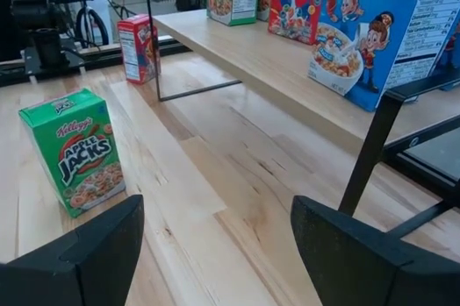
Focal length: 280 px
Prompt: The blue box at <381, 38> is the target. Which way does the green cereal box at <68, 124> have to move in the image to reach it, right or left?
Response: right

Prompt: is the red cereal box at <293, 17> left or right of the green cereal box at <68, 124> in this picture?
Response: right

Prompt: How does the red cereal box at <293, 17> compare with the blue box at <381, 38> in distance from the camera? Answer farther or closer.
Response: farther

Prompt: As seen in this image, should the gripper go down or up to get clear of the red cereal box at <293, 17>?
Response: down

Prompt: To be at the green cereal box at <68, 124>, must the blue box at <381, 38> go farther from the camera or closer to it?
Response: farther

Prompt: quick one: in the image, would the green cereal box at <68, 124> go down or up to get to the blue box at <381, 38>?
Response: up

